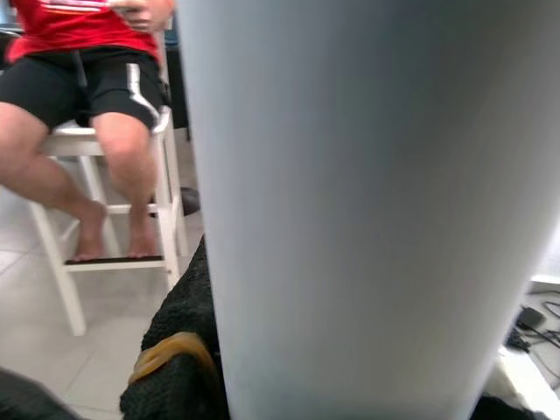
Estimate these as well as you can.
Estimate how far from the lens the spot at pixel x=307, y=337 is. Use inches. 2.1
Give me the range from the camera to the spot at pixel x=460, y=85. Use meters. 0.045
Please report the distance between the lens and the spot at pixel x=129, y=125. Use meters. 0.823
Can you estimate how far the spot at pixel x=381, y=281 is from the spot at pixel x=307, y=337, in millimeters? 14
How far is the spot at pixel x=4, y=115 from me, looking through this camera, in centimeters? 79.3
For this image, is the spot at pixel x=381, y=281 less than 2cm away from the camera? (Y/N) N
